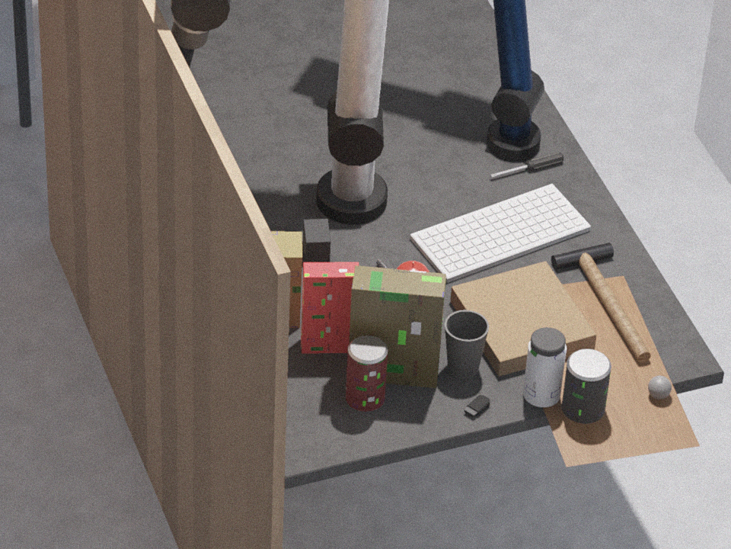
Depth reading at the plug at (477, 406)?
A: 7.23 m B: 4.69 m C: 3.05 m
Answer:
B: 4.69 m
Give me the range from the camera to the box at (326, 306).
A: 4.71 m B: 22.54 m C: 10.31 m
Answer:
A: 4.71 m
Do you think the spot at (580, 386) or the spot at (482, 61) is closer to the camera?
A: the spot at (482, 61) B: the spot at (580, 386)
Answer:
B: the spot at (580, 386)
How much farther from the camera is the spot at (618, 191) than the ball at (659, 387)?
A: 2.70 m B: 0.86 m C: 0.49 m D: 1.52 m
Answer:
D: 1.52 m
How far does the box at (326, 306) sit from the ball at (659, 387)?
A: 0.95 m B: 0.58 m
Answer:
B: 0.58 m
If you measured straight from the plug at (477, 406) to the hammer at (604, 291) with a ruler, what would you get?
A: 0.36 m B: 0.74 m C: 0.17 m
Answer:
A: 0.36 m
